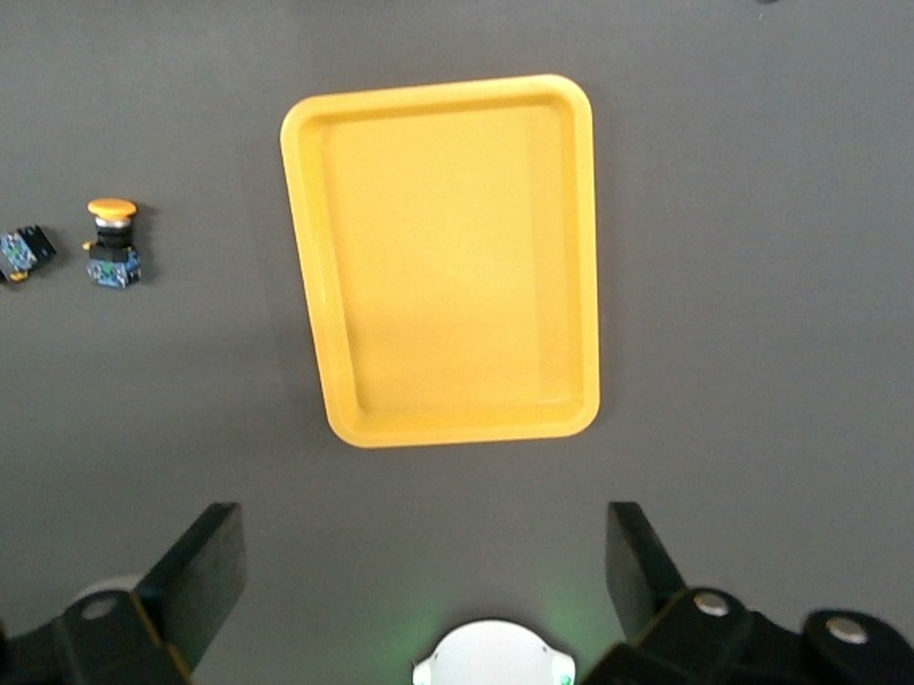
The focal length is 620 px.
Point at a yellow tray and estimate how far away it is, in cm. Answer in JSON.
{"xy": [444, 199], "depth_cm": 56.8}
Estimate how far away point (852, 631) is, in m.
0.095
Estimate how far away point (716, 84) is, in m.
0.528
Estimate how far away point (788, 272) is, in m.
0.573
